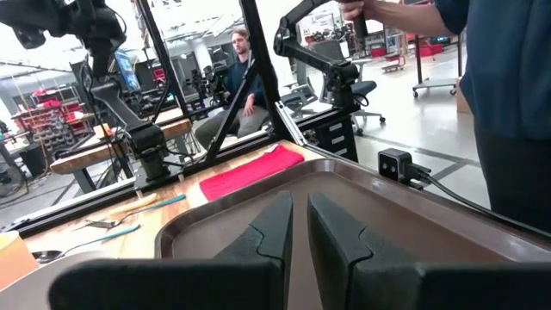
> the camera and the surface at (473,240) less than 0.7 m apart?
yes
> Let me know the depth of the surface at (213,21). Report lengths in m. Digits only.
4.23
> The surface at (467,125) — depth? Report lengths in m. Digits only.
2.69
> Say the depth of the surface at (473,195). Report lengths in m. Digits only.
1.73
> I need to know: is the surface at (176,15) nearer the camera than the surface at (263,205) is?
no
